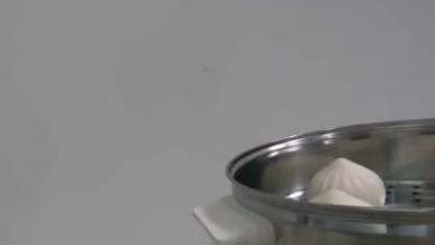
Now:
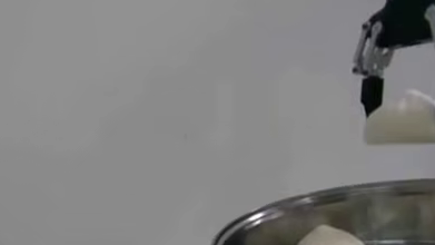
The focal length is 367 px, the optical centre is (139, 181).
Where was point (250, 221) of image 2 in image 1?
[269, 151]
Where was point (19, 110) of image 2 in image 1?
[41, 32]
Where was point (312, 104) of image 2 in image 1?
[344, 43]
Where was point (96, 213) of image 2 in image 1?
[113, 143]
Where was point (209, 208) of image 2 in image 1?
[226, 146]
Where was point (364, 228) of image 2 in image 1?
[382, 168]
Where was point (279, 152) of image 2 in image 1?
[304, 93]
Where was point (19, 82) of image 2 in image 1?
[41, 3]
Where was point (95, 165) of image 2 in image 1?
[114, 94]
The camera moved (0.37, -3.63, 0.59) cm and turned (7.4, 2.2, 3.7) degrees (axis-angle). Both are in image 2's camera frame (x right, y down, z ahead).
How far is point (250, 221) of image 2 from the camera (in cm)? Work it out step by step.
Same point in image 1: (269, 151)
Lens distortion: small
Corrected for the turn = (269, 151) rotated by (-7.4, -2.2, -3.7) degrees = (252, 191)
Parallax in y = 191 - 221 = -30 px
Pixels from centre = 191 - 181 = 10 px
Depth = (focal length * move down - pixels from centre * move ahead) / parallax = (367 * (-3.63) - 10 * 0.59) / (-30) = (-1332.21 - 5.9) / (-30) = -1338.11 / (-30) = 44.6 cm
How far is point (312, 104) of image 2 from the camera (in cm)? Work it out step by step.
Same point in image 1: (344, 43)
Lens distortion: small
Corrected for the turn = (344, 43) rotated by (-7.4, -2.2, -3.7) degrees = (311, 85)
Parallax in y = 85 - 104 = -19 px
Pixels from centre = 85 - 181 = -96 px
Depth = (focal length * move down - pixels from centre * move ahead) / parallax = (367 * (-3.63) - (-96) * 0.59) / (-19) = (-1332.21 - (-56.64)) / (-19) = -1275.57 / (-19) = 67.1 cm
